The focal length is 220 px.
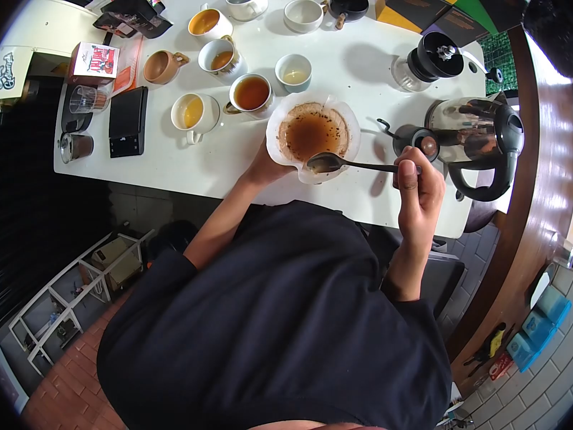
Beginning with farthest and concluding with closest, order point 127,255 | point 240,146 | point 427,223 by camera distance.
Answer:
point 127,255 > point 240,146 > point 427,223

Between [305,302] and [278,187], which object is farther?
[278,187]

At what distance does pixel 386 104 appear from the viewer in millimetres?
396

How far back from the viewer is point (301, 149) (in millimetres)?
297

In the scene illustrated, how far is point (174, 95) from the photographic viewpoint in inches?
16.78

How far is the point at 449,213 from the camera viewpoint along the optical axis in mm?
450

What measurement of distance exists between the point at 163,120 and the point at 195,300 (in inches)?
17.89

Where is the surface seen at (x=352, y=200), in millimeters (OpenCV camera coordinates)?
(143, -30, 462)

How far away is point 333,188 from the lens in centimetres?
46.3

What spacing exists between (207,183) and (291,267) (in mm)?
320

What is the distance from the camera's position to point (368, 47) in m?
0.364

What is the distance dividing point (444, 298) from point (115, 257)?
1.966 metres

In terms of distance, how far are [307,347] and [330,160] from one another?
20.3 centimetres

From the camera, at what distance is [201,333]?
16.4 centimetres

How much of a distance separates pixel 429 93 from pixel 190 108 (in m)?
0.555

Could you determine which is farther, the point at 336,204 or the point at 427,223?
the point at 336,204

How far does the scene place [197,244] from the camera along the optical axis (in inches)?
14.32

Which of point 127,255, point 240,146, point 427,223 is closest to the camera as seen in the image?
point 427,223

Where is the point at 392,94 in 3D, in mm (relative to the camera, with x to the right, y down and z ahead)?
(229, -262, 386)

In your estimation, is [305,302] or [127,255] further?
[127,255]

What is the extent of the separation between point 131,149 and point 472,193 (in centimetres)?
79.9

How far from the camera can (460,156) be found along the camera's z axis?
367 millimetres

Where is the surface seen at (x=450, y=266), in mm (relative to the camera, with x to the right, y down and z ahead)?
(588, 187, 614)
